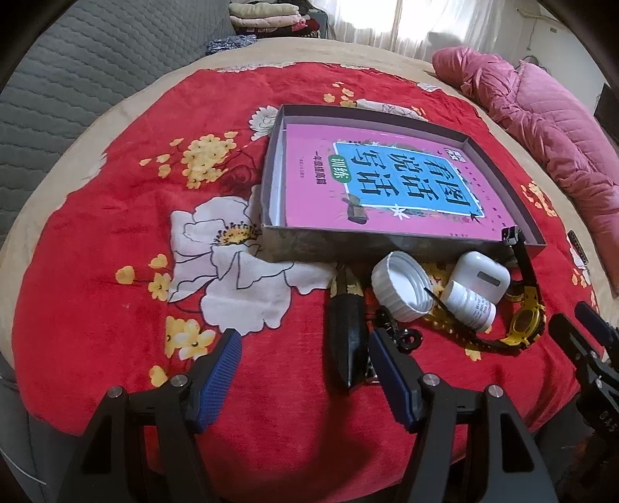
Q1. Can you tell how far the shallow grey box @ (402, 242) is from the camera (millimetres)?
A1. 156 mm.

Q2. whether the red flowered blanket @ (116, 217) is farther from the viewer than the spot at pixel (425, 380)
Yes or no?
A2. Yes.

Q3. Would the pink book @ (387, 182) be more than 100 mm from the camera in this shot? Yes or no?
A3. Yes.

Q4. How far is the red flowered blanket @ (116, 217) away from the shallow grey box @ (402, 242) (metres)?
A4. 0.255 m.

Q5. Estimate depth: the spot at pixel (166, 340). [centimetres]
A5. 13.4 cm.

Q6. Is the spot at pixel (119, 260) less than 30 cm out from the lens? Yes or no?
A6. Yes.

